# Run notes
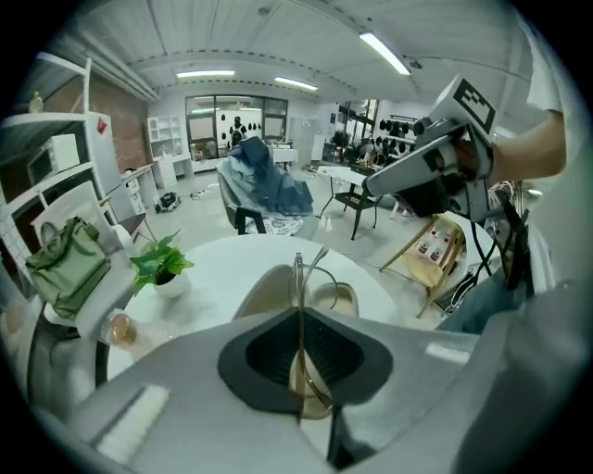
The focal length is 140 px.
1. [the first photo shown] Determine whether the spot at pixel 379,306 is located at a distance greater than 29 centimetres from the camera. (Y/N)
N.
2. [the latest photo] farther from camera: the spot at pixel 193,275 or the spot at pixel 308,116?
The spot at pixel 308,116.
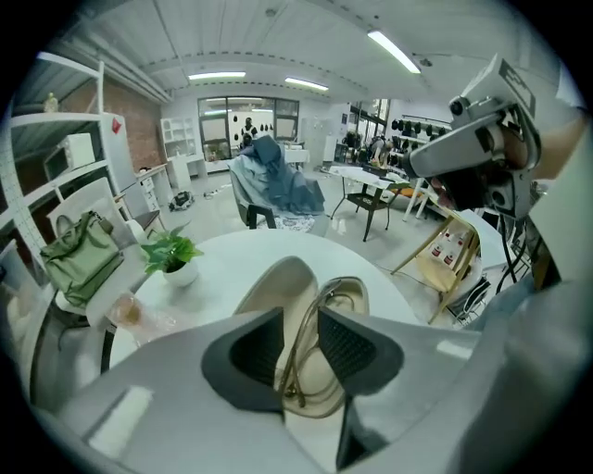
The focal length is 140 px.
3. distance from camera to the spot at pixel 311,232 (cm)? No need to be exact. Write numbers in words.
Seventy-one centimetres.
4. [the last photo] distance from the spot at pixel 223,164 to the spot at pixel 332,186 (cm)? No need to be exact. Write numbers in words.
Three hundred twenty-nine centimetres.
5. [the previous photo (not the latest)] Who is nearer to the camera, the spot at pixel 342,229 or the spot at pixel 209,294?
The spot at pixel 209,294.
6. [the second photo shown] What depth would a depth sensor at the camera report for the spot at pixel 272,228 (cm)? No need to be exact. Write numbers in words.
Fifty-four centimetres.
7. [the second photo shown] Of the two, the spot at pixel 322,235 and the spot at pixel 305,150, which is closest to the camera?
The spot at pixel 322,235.
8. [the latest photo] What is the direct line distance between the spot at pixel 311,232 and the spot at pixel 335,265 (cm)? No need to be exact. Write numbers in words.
Forty-six centimetres.
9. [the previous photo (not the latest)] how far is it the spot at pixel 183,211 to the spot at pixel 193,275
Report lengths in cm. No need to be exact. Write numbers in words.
Two hundred thirteen centimetres.
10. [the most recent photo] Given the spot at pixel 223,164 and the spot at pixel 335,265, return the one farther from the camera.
The spot at pixel 223,164.
